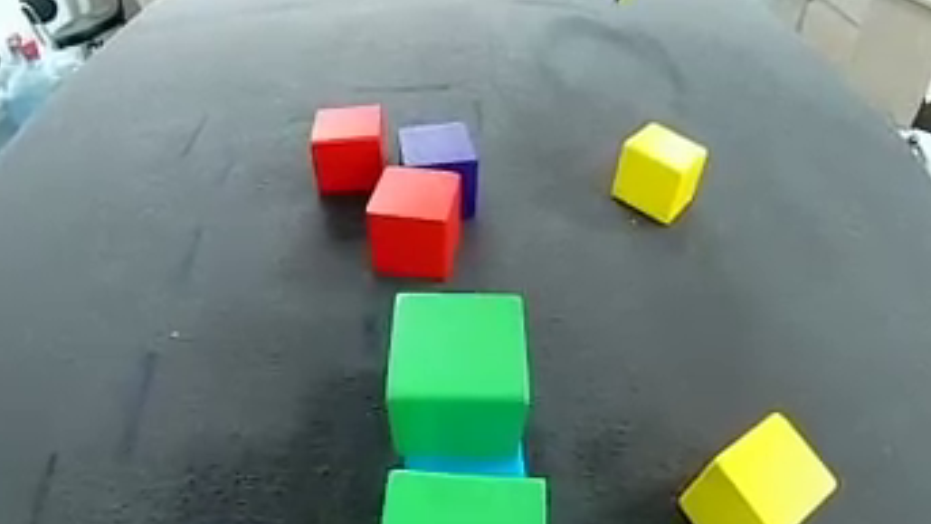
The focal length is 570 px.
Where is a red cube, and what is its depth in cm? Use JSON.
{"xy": [416, 202], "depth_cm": 20.2}
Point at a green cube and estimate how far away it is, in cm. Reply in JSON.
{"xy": [460, 346], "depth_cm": 12.5}
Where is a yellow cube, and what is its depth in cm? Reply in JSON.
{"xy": [747, 500], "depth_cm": 13.3}
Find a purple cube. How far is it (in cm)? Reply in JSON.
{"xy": [441, 142], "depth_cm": 22.7}
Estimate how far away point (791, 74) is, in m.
0.38
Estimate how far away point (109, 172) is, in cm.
27.3
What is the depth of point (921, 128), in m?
1.53
